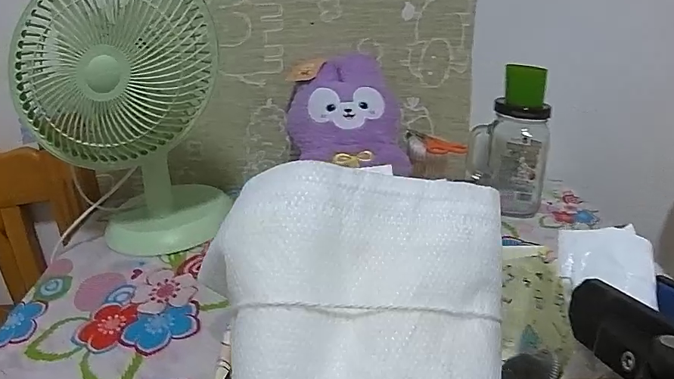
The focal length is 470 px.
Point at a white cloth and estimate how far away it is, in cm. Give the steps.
Pixel: (361, 284)
Edge pixels: (233, 349), (500, 341)
Apparent size = sqrt((500 - 233)^2 + (349 - 341)^2) = 267 px
True size: about 6.0 cm
Distance from the camera = focal length * true size / apparent size = 470 * 6.0 / 267 = 10.6 cm
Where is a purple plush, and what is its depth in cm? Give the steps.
Pixel: (345, 113)
Edge pixels: (288, 132), (398, 109)
Apparent size = sqrt((398 - 288)^2 + (132 - 109)^2) = 112 px
True size: about 13.6 cm
Distance from the camera = focal length * true size / apparent size = 470 * 13.6 / 112 = 57.1 cm
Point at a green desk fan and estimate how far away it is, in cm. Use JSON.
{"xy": [113, 48], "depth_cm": 33.5}
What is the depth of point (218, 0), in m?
0.519
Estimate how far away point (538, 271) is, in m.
0.289
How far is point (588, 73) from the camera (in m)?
0.625
